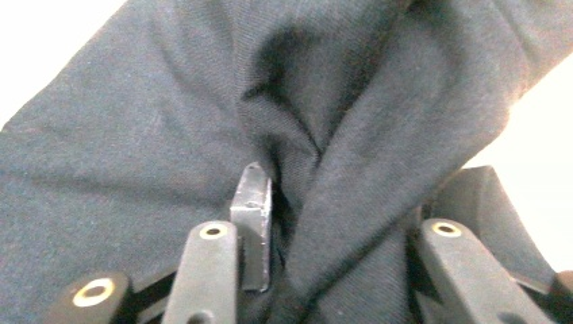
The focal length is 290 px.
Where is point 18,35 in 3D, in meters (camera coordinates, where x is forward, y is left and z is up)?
(0.187, 0.171, 0.081)

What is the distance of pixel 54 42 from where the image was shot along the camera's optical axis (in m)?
0.187

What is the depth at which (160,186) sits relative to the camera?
9.6 cm

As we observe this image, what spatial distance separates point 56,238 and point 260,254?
68mm

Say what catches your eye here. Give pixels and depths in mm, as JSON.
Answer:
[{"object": "black cloth", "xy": [135, 147], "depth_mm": 99}]

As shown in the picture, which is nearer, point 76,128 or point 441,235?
point 441,235

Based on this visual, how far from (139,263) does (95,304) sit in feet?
0.125

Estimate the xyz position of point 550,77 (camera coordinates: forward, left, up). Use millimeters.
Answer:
(132, -120, 38)

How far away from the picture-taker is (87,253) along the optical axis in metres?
0.090

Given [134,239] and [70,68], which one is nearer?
[134,239]

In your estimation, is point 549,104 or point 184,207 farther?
point 549,104

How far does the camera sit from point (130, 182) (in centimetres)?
9.6

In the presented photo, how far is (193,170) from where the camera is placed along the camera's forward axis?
0.316 ft

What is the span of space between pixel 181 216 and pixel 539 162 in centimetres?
13.9

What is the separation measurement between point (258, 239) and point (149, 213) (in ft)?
0.137

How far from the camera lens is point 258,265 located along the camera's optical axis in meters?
0.076

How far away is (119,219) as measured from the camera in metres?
0.094

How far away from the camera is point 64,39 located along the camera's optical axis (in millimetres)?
187
